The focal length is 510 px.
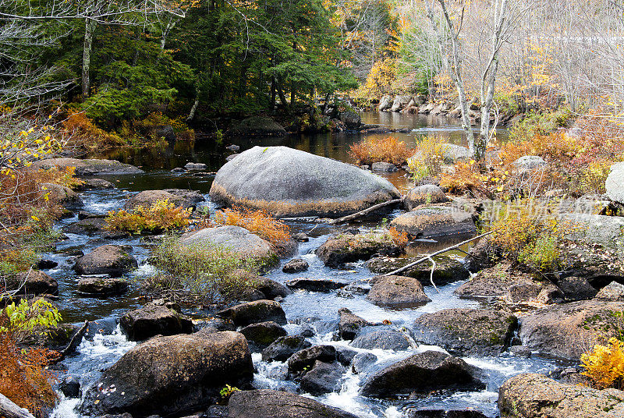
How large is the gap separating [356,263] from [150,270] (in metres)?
4.26

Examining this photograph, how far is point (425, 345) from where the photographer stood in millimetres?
7449

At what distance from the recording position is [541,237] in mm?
9789

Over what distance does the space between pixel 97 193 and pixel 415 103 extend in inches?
1642

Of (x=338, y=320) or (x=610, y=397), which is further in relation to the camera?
(x=338, y=320)

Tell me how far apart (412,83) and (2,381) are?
54145 mm

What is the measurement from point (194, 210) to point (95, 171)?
7.79 meters

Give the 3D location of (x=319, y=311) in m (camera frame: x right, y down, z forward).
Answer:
(0.13, 1.74, 8.59)

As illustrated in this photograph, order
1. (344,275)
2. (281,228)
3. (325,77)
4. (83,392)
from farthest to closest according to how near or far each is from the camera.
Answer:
(325,77)
(281,228)
(344,275)
(83,392)

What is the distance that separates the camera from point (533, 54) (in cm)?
2870

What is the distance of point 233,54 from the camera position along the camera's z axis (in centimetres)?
3416

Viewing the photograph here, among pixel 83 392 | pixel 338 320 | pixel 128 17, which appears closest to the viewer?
pixel 83 392

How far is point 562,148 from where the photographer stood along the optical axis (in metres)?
15.7

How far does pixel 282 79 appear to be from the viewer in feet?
124

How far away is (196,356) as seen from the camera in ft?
20.2

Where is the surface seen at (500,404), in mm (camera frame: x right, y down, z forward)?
(2127, 2206, 5711)

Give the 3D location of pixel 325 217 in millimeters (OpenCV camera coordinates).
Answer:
(384, 253, 14242)

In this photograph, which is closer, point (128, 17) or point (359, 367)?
point (359, 367)

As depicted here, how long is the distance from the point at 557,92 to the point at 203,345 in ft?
90.1

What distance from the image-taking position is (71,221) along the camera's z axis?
1380 centimetres

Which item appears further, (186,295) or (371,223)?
(371,223)

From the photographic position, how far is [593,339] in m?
6.81

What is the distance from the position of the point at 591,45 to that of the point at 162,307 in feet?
57.3
